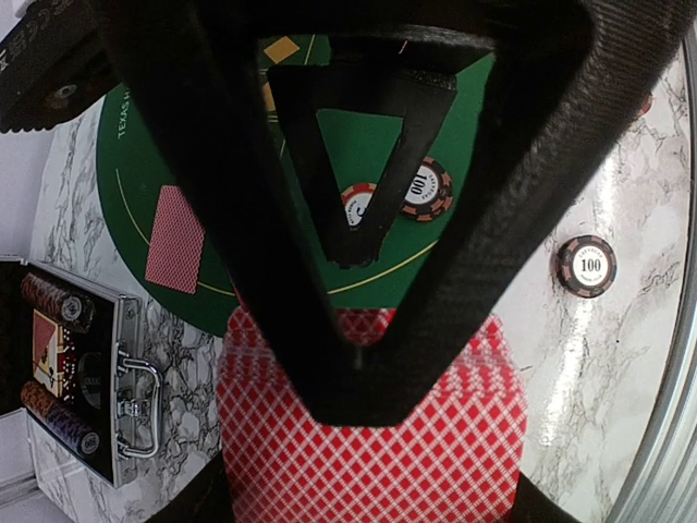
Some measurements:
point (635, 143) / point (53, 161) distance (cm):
63
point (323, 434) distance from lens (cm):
6
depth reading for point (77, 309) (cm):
31
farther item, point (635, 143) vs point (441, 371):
point (635, 143)
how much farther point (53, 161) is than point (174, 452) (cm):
7
